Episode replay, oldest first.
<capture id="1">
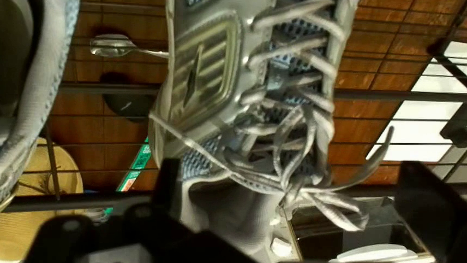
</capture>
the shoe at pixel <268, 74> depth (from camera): 195 millimeters
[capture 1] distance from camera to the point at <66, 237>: 100 millimeters
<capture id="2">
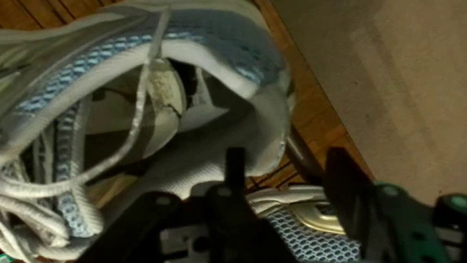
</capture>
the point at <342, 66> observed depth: 1392 millimeters
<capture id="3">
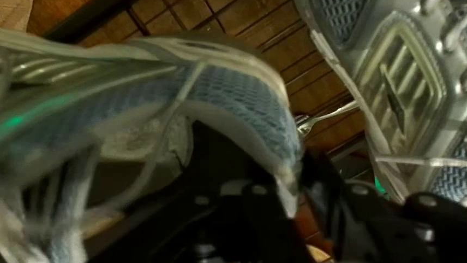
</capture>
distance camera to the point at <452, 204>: 123 millimeters
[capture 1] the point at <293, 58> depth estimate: 195 millimeters
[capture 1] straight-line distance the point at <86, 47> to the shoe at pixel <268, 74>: 467 millimeters
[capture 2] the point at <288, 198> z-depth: 262 millimeters
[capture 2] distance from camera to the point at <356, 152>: 656 millimeters
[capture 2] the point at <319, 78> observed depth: 1395 millimeters
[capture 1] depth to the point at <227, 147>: 197 millimeters
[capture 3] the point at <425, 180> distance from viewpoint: 208 millimeters
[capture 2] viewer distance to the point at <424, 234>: 100 millimeters
